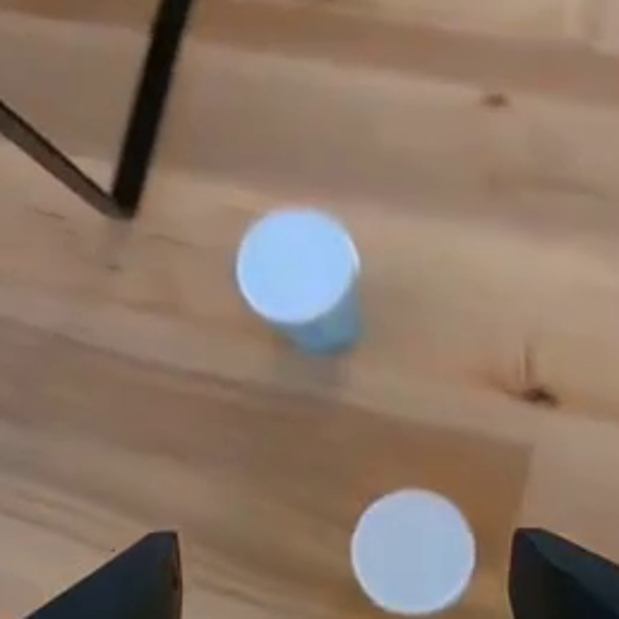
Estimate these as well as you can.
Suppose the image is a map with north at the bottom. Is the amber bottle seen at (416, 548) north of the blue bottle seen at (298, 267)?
Yes

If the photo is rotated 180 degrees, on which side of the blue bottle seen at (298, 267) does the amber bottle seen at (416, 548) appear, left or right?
Left

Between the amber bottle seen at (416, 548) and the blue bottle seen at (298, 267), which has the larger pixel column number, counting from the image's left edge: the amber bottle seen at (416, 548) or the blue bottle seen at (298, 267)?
The amber bottle

